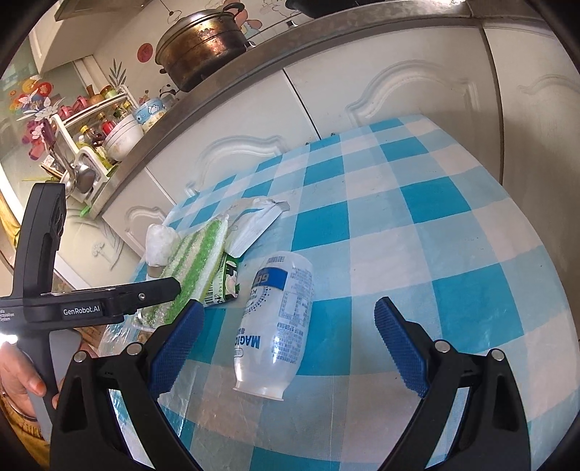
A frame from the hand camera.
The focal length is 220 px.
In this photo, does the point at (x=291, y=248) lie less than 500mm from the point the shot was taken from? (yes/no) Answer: yes
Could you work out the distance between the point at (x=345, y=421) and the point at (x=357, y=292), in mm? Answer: roughly 88mm
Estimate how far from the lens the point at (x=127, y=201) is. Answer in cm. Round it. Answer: roughly 56cm
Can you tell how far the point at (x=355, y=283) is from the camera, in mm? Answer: roughly 155mm
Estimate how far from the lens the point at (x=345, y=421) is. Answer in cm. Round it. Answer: roughly 9cm
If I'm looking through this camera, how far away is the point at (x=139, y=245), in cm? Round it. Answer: roughly 71cm
